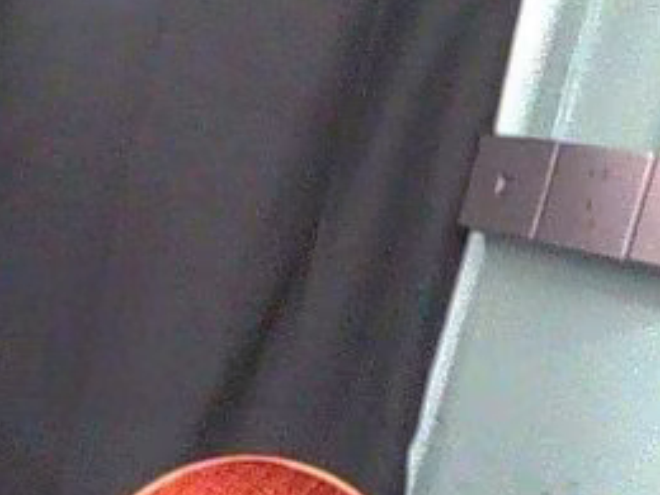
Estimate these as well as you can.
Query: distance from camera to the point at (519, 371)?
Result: about 897 millimeters
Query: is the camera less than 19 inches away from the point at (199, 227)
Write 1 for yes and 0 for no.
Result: 0
